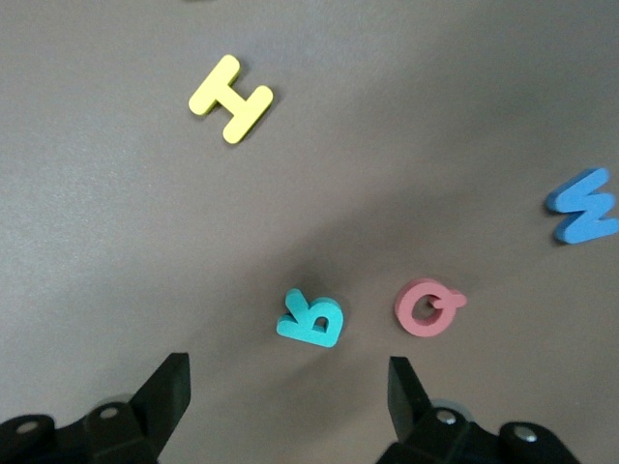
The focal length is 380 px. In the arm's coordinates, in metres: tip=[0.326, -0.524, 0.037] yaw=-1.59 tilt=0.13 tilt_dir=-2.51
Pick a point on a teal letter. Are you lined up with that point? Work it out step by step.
Teal letter: pixel (312, 319)
Where the gripper would land: (287, 336)
Offset right in the picture ≈ 0.015 m
Offset up in the picture ≈ 0.009 m
Picture right, in the arm's axes = (cos(yaw), sin(yaw)) = (cos(-1.59), sin(-1.59)) = (-0.019, -1.000)
Picture up, in the arm's axes = (-sin(yaw), cos(yaw)) = (1.000, -0.019)
Move = offset right × picture right + offset up × picture up = 0.015 × (-0.019, -1.000) + 0.009 × (1.000, -0.019) = (0.009, -0.015) m
Goal = tip + move = (0.326, -0.524) + (0.009, -0.015) = (0.335, -0.539) m
Distance to move = √(0.009² + (-0.015)²) = 0.017 m
Lined up (within 0.02 m)? 0.017 < 0.02, so yes
